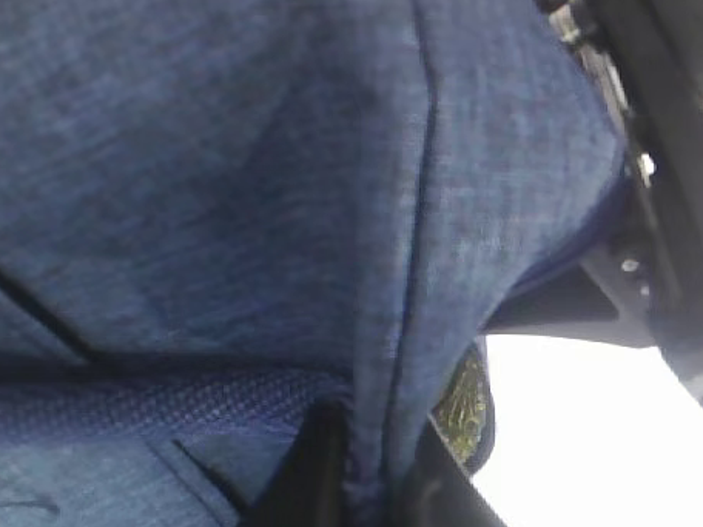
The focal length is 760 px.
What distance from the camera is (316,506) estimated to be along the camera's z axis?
8.7 cm

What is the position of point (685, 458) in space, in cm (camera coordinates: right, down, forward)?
(17.0, 9.9, 38.9)

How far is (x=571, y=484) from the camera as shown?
1.208 ft

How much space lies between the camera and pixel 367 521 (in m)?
0.097

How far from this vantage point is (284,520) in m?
0.084

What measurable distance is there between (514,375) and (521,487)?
2.13 inches

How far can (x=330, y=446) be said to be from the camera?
10.1cm

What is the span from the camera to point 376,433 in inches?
4.02

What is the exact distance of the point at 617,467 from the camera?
1.233 ft

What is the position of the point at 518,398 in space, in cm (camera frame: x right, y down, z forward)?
(7.8, 6.3, 35.6)

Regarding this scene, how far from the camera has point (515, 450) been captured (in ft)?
1.171

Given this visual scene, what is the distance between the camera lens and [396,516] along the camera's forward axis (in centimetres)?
8.8

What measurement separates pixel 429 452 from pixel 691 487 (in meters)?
0.346

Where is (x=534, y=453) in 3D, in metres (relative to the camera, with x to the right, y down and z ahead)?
(0.087, 0.090, 0.360)
